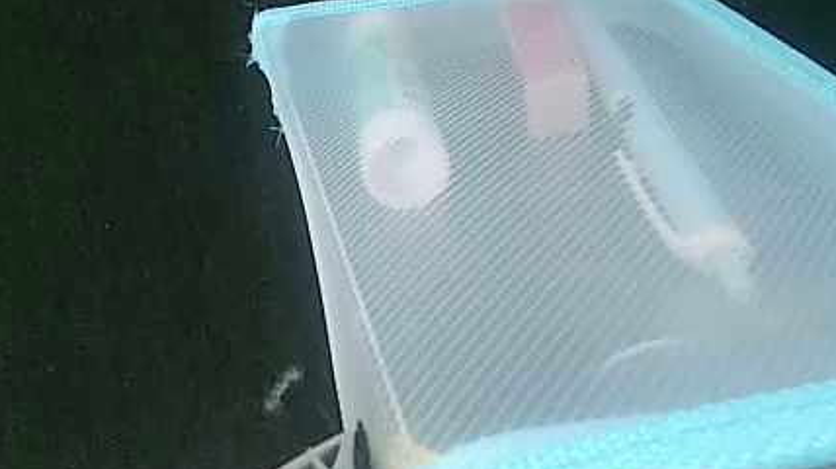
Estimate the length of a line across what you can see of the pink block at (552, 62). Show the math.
Real size ≈ 1.8 cm
Endpoints: (518, 71), (577, 57)
Size in the image = √((577 - 518)² + (71 - 57)²) = 61 px
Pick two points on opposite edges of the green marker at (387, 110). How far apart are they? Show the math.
Real size ≈ 1.8 cm
Endpoints: (358, 114), (426, 107)
Size in the image = √((426 - 358)² + (114 - 107)²) = 68 px
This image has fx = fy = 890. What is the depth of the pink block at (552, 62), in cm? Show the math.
Distance from the camera = focal length × real size / size in the image = 890 × 1.8 / 61 = 26.3 cm
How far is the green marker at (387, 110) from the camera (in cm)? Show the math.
Distance from the camera = focal length × real size / size in the image = 890 × 1.8 / 68 = 23.6 cm
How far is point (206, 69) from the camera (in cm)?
28.3
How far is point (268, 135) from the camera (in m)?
0.28
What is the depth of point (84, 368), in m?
0.28
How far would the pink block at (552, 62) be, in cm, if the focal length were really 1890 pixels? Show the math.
Distance from the camera = focal length × real size / size in the image = 1890 × 1.8 / 61 = 55.8 cm
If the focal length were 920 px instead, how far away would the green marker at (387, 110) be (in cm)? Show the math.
Distance from the camera = focal length × real size / size in the image = 920 × 1.8 / 68 = 24.4 cm
